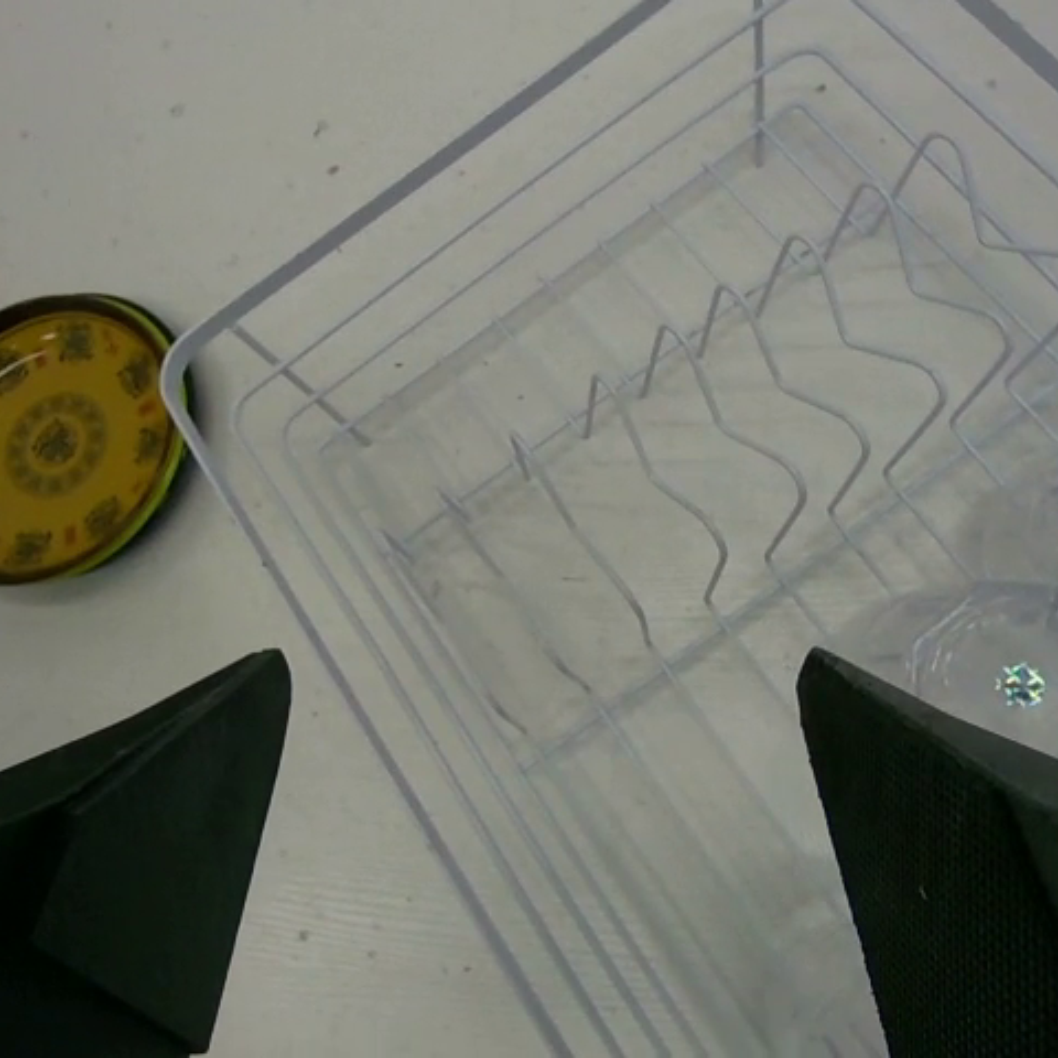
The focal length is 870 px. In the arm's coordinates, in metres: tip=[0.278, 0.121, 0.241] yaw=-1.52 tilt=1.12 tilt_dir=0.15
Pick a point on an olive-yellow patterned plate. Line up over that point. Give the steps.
Olive-yellow patterned plate: at (38, 446)
Going straight down, the gripper lands at: (652, 706)
Gap right in the picture ≈ -0.301 m
Gap up in the picture ≈ 0.128 m
Picture right, in the arm's axes = (cos(yaw), sin(yaw)) = (cos(-1.52), sin(-1.52)) = (0.051, -0.999)
Picture up, in the arm's axes = (-sin(yaw), cos(yaw)) = (0.999, 0.051)
Move = gap right × picture right + gap up × picture up = -0.301 × (0.051, -0.999) + 0.128 × (0.999, 0.051) = (0.113, 0.307) m
Goal = tip + move = (0.278, 0.121) + (0.113, 0.307) = (0.391, 0.428) m
Distance to move = √(0.113² + 0.307²) = 0.327 m
Already lined up (within 0.02 m)? 0.327 ≥ 0.02, so no
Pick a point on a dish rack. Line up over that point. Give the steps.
Dish rack: at (691, 406)
Going straight down, the gripper lands at: (652, 706)
Gap right in the picture ≈ 0.021 m
Gap up in the picture ≈ 0.133 m
Picture right, in the arm's axes = (cos(yaw), sin(yaw)) = (cos(-1.52), sin(-1.52)) = (0.051, -0.999)
Picture up, in the arm's axes = (-sin(yaw), cos(yaw)) = (0.999, 0.051)
Move = gap right × picture right + gap up × picture up = 0.021 × (0.051, -0.999) + 0.133 × (0.999, 0.051) = (0.134, -0.014) m
Goal = tip + move = (0.278, 0.121) + (0.134, -0.014) = (0.412, 0.107) m
Distance to move = √(0.134² + (-0.014)²) = 0.135 m
Already lined up (within 0.02 m)? 0.135 ≥ 0.02, so no
